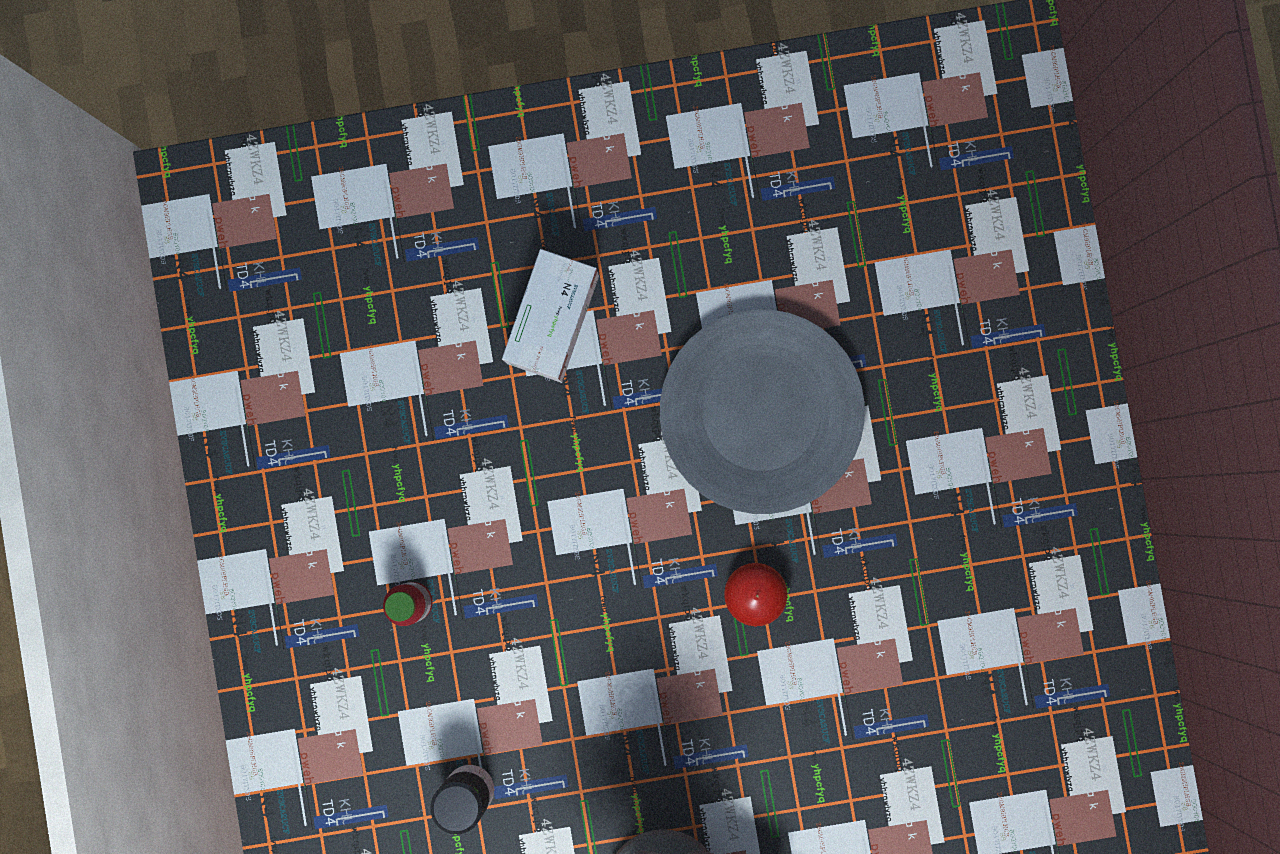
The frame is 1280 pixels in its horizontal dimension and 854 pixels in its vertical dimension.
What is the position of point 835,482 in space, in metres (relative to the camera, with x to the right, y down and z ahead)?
(0.210, 0.060, 2.024)

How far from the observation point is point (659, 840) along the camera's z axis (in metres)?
2.000

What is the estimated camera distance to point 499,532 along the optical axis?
2.052 meters

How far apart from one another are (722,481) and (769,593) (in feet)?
0.447

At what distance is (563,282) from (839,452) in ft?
1.144

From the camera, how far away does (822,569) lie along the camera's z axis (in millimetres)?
2044

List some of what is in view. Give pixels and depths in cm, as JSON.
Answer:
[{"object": "plate", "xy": [762, 411], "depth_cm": 204.8}, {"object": "can", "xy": [462, 799], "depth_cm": 190.7}]

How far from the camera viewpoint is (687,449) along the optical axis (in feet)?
6.682

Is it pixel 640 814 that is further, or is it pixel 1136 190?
pixel 640 814

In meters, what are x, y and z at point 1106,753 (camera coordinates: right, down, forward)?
(0.502, 0.351, 2.030)

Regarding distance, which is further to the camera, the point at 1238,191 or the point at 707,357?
the point at 707,357

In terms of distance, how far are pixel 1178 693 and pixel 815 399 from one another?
502mm

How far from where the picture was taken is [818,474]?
2.033 m

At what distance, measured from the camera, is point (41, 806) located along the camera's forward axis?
9.110 ft

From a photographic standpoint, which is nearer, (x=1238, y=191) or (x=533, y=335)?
(x=1238, y=191)

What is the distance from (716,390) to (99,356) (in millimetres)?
647

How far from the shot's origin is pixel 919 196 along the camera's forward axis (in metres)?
2.059

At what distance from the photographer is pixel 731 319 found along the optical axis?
2.035 meters
